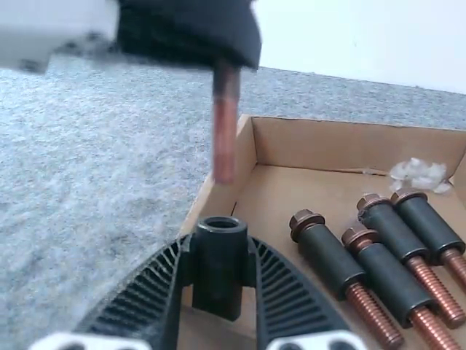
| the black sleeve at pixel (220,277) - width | 0.02 metres |
